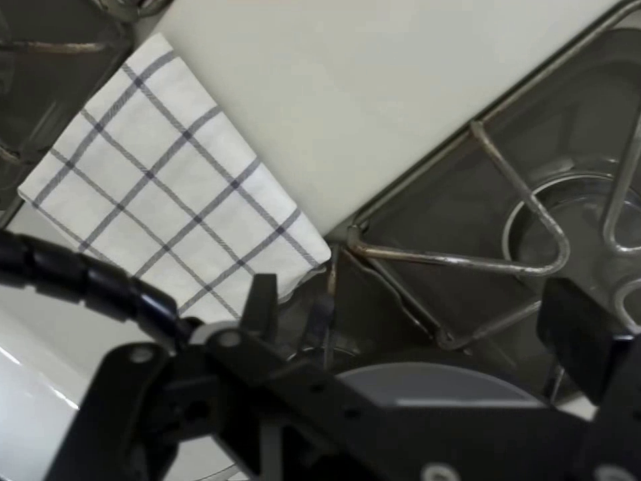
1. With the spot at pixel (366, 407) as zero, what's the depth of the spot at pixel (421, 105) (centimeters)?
~20.7 cm
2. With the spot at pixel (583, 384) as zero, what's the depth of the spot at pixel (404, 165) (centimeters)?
~17.6 cm
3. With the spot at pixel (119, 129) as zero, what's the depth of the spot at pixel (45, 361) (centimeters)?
~11.9 cm
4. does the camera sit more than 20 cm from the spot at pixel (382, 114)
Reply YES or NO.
YES
